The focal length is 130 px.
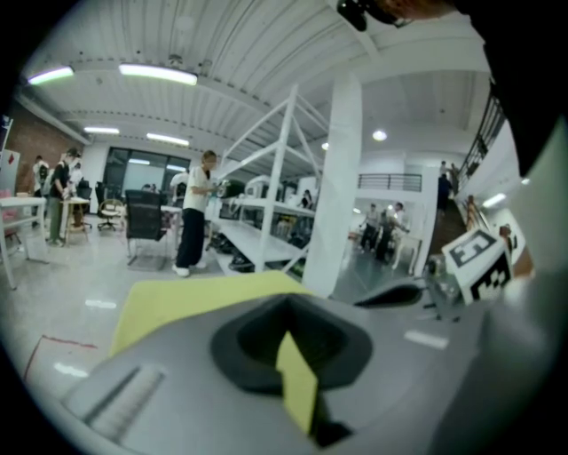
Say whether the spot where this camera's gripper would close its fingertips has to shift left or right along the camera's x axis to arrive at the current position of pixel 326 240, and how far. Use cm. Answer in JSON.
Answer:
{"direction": "right", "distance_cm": 31.2}

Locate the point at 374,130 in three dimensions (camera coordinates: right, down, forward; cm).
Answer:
(360.2, -391.6, 406.6)

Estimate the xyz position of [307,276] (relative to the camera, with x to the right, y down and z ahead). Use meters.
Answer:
(0.195, 0.430, 1.120)

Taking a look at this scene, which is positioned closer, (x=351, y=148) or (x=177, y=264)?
(x=351, y=148)

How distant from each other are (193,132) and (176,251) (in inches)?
130.42

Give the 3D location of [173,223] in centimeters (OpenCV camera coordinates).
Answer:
(-168.5, -6.2, 167.8)

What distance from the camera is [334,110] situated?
994 millimetres

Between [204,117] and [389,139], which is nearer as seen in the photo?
[204,117]

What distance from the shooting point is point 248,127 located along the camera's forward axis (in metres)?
2.782

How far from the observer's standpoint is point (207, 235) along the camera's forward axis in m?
3.506

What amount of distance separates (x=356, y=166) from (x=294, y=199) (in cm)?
61.9

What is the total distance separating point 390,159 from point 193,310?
798.9 cm

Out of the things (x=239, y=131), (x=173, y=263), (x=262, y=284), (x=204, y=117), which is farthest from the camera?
(x=239, y=131)

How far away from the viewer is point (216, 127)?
2.806m

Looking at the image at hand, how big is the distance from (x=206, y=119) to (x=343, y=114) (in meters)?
3.277

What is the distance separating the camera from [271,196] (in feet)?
2.776

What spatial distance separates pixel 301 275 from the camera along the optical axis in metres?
1.397

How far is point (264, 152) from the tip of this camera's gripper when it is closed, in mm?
1082

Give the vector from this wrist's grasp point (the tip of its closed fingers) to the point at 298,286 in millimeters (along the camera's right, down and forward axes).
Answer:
(50, 202, 439)

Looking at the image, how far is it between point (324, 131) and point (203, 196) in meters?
1.580

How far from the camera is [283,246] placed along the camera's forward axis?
139.4 centimetres

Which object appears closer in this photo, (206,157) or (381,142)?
(206,157)

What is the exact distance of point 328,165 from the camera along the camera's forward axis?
102.9 cm

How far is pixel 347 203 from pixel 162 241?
2.738 m

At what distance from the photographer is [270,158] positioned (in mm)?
1136

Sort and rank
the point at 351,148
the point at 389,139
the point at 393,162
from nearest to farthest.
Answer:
the point at 351,148
the point at 389,139
the point at 393,162

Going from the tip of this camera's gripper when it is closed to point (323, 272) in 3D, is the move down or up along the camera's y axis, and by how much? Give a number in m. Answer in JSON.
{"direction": "down", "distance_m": 0.318}
